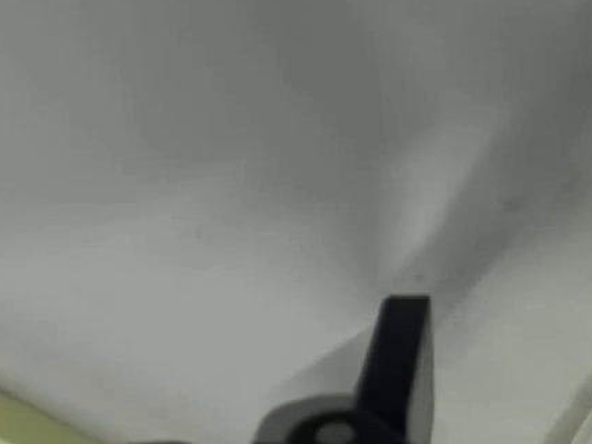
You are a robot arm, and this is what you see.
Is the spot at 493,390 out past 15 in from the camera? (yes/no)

no

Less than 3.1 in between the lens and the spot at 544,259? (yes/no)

no

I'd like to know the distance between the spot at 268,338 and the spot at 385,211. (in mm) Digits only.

32

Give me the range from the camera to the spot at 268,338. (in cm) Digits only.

18.5

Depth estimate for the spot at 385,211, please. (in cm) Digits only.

17.2

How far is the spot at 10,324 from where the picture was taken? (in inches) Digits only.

7.7

